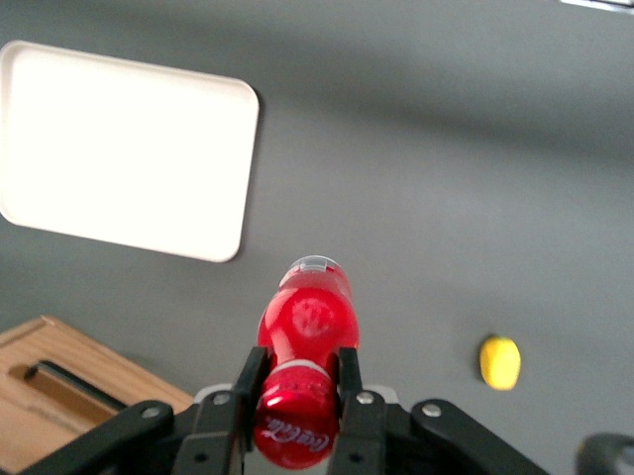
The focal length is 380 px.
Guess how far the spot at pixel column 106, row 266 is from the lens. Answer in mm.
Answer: 590 millimeters
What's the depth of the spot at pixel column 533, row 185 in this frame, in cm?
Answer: 55.4 centimeters
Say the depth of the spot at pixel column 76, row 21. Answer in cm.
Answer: 52.9 centimeters
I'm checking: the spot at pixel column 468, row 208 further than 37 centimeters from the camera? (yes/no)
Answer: Yes
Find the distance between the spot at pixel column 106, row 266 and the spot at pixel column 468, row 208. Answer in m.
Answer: 0.559 meters
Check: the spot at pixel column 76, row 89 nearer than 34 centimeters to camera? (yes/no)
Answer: No
